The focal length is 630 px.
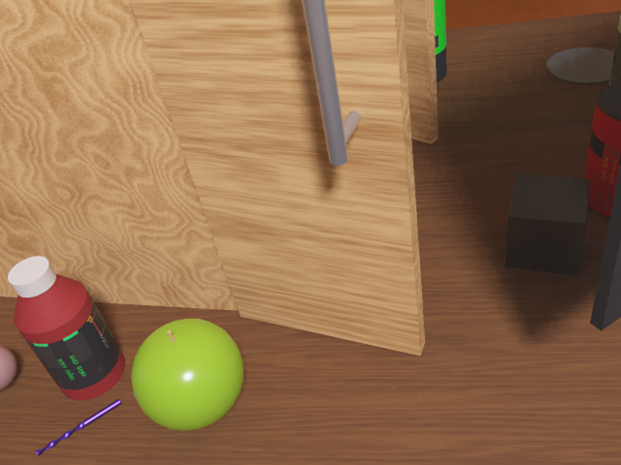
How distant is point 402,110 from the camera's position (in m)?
0.35

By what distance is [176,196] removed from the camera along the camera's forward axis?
0.49m

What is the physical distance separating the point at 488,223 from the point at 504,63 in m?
0.33

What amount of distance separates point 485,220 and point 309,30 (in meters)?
0.36

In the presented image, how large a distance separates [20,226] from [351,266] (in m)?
0.30

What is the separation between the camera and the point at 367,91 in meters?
0.35

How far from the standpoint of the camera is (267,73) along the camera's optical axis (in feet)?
1.22

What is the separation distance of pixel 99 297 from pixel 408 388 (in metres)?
0.31

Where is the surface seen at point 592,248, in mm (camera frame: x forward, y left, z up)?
(556, -249, -14)

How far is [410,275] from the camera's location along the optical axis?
0.44 m

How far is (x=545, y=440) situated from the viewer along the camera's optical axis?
1.408 ft

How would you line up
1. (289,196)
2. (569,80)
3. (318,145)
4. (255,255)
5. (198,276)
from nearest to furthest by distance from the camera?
(318,145) → (289,196) → (255,255) → (198,276) → (569,80)

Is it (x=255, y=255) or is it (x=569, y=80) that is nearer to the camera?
(x=255, y=255)

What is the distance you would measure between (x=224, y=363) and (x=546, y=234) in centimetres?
27.9

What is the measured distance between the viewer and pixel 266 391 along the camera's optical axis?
496 millimetres

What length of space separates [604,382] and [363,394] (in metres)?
0.17

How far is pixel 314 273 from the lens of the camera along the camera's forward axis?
47.8 cm

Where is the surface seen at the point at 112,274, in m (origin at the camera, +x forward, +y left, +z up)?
(0.573, 0.181, -0.038)

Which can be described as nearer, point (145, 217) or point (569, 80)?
point (145, 217)

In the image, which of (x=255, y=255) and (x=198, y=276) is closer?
(x=255, y=255)

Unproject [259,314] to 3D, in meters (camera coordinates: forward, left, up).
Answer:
(0.544, 0.044, -0.071)

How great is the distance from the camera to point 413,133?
2.361ft

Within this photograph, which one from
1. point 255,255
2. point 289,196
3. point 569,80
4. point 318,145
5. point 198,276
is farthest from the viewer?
point 569,80
